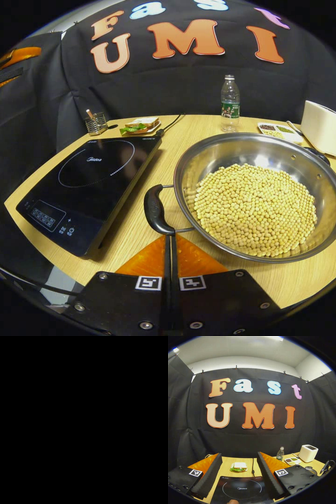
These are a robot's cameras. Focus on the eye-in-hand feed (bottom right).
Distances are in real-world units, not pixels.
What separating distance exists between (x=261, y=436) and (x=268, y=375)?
85.8 centimetres

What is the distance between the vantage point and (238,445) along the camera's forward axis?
0.76 metres

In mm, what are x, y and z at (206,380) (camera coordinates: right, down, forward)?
(-567, -609, 722)

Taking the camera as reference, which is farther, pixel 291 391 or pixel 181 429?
pixel 291 391

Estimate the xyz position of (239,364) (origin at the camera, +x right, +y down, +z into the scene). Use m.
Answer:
(-0.153, -1.084, 0.918)

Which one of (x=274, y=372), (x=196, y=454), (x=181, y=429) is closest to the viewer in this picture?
(x=181, y=429)

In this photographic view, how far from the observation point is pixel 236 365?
892mm

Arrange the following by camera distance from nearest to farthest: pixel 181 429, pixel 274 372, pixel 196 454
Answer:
pixel 181 429, pixel 196 454, pixel 274 372

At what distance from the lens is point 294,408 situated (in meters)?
0.80

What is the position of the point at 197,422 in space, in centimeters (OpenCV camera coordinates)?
(-64.1, 3.4, 70.9)

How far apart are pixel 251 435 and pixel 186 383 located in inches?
44.05

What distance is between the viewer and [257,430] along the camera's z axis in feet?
2.53

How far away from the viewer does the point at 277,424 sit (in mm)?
778

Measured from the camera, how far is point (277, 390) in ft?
2.62

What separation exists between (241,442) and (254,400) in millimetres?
524

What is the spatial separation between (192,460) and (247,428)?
2.702 feet

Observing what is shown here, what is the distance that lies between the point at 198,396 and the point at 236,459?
956 millimetres

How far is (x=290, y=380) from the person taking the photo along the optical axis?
809 mm

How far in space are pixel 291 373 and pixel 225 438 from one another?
1.54 meters

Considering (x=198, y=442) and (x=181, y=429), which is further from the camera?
(x=198, y=442)

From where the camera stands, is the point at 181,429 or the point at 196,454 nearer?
the point at 181,429

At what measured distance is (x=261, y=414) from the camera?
2.513ft

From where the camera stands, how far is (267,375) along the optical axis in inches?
31.43
